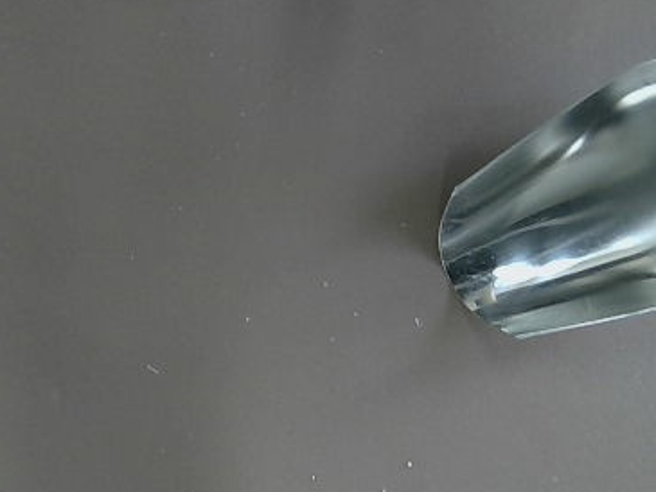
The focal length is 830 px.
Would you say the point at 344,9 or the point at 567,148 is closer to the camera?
the point at 567,148

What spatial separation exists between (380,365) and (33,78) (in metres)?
0.198

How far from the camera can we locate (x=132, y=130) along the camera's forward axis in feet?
1.203

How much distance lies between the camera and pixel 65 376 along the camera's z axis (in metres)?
0.361

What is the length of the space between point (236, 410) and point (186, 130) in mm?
125

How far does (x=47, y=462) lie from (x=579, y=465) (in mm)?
234

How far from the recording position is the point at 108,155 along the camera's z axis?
0.366 m

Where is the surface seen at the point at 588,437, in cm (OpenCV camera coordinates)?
(11.6, 8.5, 36.7)

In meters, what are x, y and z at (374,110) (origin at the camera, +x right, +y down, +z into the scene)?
(0.021, -0.060, 0.371)

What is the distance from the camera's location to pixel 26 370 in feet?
1.183

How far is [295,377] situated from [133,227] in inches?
3.82

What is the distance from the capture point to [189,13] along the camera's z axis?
370mm

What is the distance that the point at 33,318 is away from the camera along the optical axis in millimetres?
362

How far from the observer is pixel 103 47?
368mm

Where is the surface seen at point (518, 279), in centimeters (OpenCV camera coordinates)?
(8.1, 1.4, 35.5)

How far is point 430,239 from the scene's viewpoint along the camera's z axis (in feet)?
1.211

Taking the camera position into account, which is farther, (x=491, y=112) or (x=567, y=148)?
(x=491, y=112)

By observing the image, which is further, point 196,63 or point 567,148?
point 196,63

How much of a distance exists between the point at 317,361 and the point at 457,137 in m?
0.118

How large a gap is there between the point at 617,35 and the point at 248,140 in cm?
17.2

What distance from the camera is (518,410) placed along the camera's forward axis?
1.203ft
